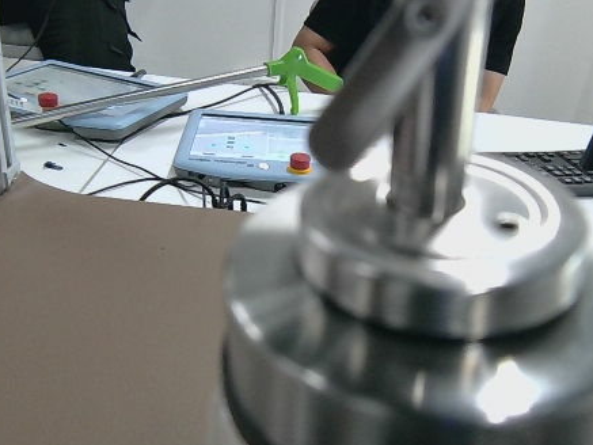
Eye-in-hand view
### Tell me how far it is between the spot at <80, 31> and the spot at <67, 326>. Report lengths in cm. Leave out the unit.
112.0

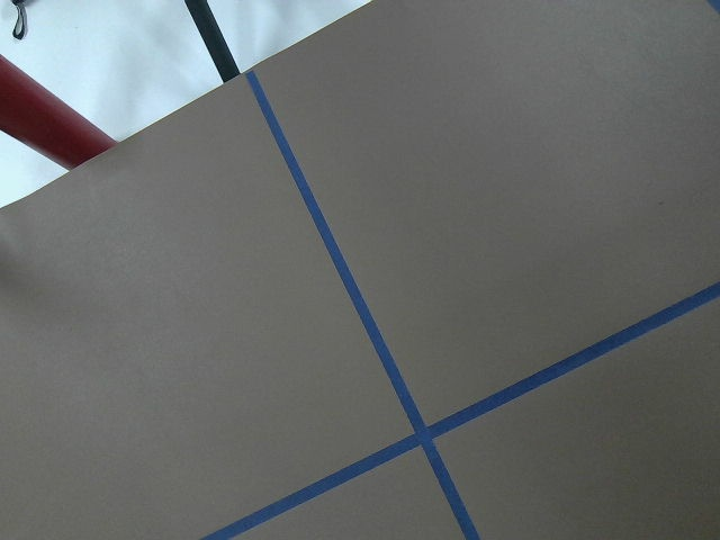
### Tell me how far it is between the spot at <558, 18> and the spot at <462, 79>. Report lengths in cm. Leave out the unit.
10.4

